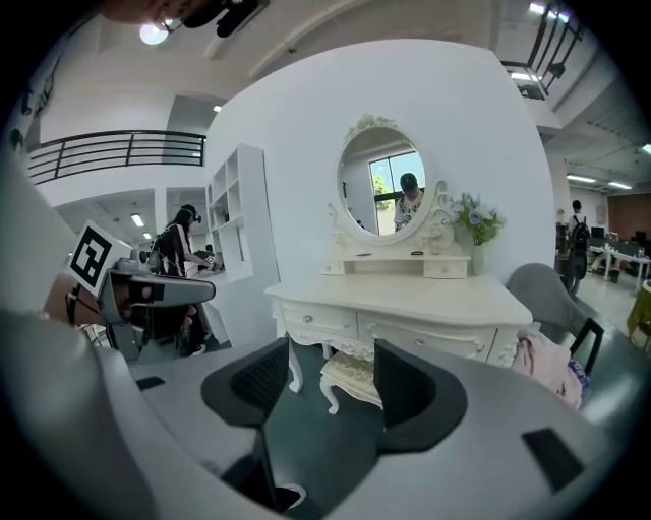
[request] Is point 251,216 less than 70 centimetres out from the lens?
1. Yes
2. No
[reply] 2.
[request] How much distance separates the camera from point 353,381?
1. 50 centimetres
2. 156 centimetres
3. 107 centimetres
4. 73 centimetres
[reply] 1.
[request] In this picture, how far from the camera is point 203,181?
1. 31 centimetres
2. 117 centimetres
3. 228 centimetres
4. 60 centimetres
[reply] 3.
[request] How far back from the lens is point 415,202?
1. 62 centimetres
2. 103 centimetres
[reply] 1.
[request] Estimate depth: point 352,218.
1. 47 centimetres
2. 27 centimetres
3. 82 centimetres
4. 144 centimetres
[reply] 3.
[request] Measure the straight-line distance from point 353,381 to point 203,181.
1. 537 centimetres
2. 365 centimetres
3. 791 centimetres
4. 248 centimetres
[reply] 2.
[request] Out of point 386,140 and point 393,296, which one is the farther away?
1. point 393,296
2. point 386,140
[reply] 2.
